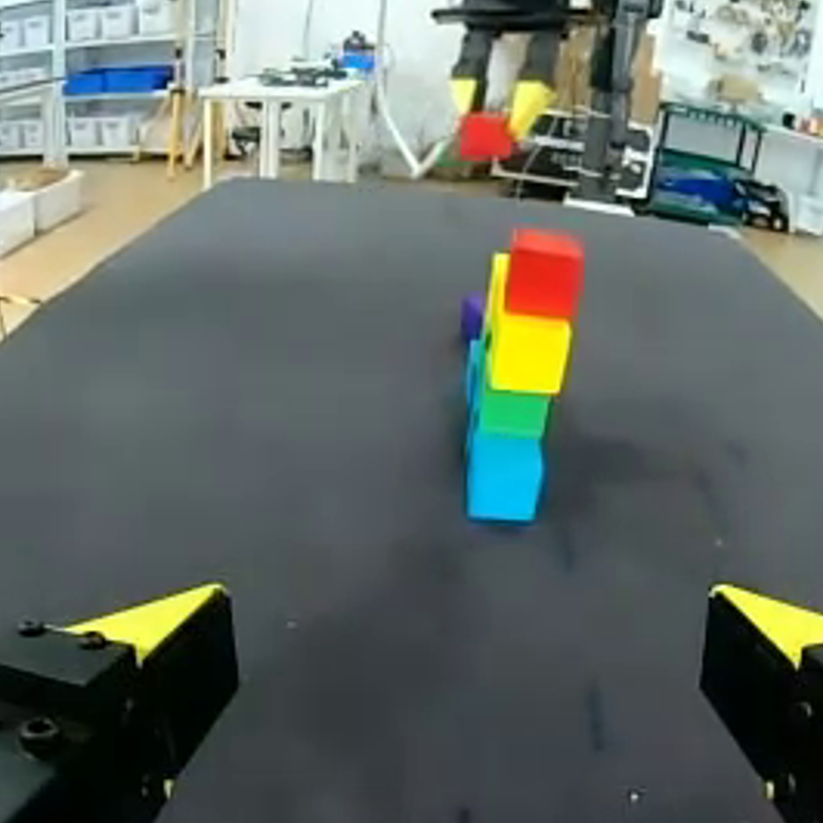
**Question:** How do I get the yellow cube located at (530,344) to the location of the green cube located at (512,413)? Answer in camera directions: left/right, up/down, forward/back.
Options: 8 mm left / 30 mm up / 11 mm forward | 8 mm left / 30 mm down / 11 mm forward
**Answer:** 8 mm left / 30 mm down / 11 mm forward

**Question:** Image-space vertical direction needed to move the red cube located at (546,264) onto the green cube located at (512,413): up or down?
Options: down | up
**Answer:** down

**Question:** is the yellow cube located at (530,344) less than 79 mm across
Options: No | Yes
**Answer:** Yes

